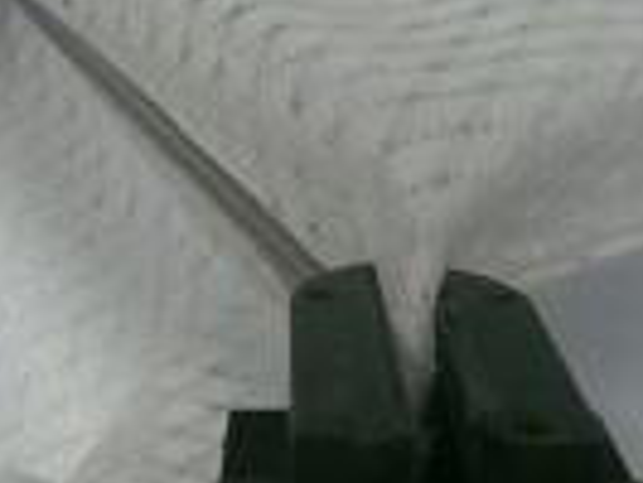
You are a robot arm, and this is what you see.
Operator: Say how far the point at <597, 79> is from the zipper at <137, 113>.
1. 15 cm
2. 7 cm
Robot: 2
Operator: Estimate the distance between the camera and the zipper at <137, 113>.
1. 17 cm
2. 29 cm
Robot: 1
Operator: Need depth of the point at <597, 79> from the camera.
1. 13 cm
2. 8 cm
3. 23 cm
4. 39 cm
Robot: 1
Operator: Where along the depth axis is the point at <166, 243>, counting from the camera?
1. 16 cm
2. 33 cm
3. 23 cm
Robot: 1
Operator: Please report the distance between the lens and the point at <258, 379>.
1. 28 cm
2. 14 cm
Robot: 2
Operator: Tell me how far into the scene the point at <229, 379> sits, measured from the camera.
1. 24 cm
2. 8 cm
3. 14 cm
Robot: 3
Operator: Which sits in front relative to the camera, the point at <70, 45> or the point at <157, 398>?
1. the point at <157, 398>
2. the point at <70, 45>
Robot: 1
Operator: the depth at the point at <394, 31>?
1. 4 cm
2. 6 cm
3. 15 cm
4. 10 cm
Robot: 3
